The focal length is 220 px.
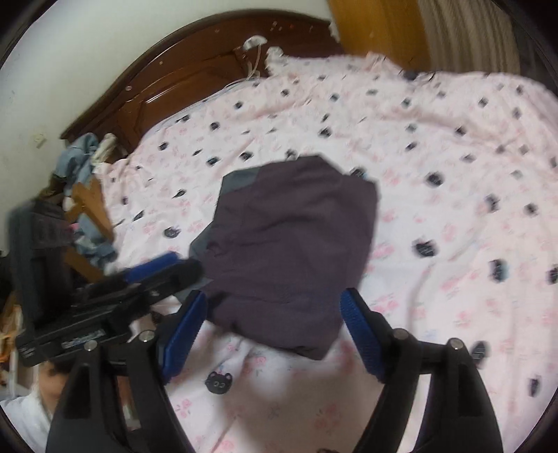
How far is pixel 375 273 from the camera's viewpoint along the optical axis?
210 millimetres

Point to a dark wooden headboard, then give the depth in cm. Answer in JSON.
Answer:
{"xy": [167, 80], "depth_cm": 72.7}

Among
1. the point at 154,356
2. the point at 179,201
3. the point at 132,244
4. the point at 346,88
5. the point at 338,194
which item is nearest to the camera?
the point at 154,356

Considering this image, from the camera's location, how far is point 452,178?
272 mm

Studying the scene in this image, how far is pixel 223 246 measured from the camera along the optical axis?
212mm

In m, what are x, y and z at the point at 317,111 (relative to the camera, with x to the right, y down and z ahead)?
(0.137, -0.376, 0.570)

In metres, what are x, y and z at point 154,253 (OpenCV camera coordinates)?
(-0.191, 0.030, 0.308)

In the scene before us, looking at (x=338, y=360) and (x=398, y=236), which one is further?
(x=398, y=236)

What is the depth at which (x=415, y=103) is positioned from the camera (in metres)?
0.401

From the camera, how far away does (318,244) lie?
7.34 inches

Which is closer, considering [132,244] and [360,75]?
[132,244]

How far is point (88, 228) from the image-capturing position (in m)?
0.433

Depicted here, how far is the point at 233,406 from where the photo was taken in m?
0.151

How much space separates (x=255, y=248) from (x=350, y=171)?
0.236m

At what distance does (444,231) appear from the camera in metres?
0.218

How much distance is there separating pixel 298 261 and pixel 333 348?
0.091 meters

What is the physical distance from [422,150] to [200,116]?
0.635 metres

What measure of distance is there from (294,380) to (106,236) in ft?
1.820
